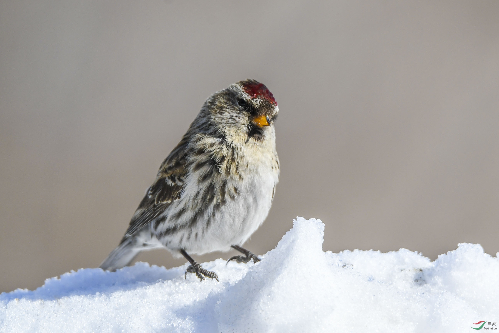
Prompt: Is the redpoll more than 3 cm in width?
Response: Yes.

